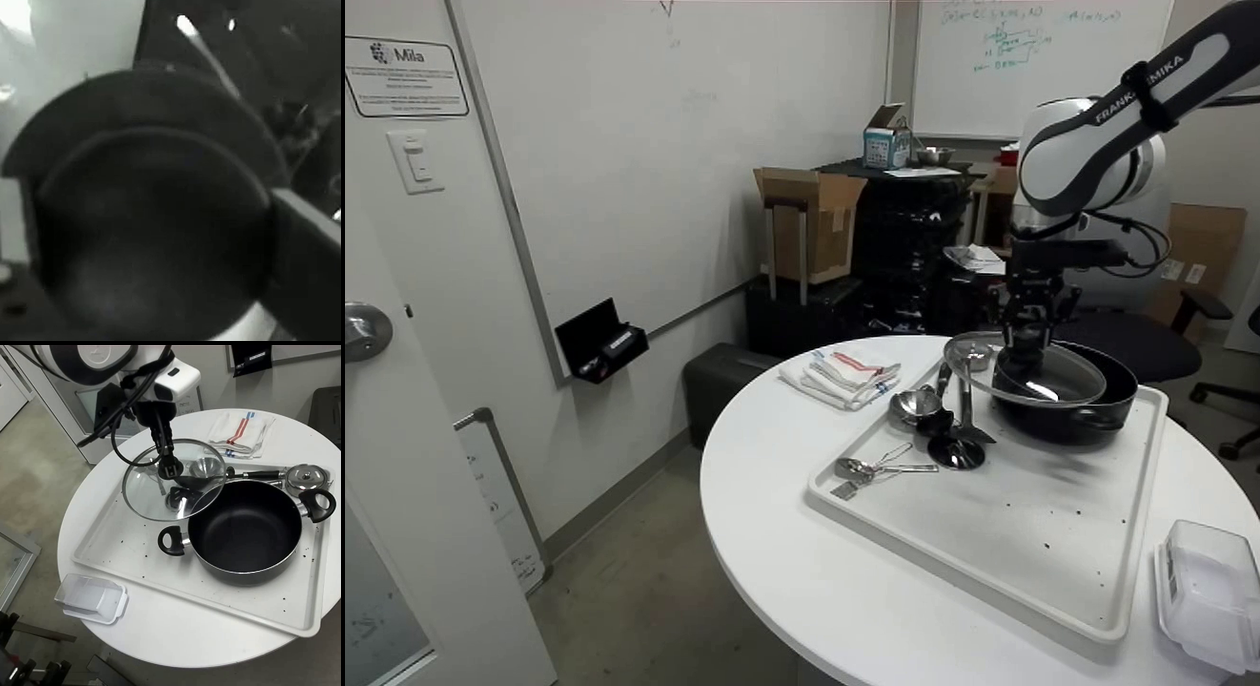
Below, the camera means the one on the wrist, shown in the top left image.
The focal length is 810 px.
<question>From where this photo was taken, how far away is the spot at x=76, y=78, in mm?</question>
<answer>The distance between the lens and the spot at x=76, y=78 is 372 millimeters.</answer>
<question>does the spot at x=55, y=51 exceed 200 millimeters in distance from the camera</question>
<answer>Yes</answer>
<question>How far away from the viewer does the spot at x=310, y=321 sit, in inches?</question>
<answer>The spot at x=310, y=321 has a depth from the camera of 5.9 inches.</answer>
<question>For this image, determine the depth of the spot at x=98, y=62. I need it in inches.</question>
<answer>The camera sees the spot at x=98, y=62 at a depth of 14.6 inches.</answer>
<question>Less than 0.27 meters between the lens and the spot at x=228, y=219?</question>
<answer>Yes</answer>
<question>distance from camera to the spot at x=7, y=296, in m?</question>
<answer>The camera sees the spot at x=7, y=296 at a depth of 0.120 meters.</answer>
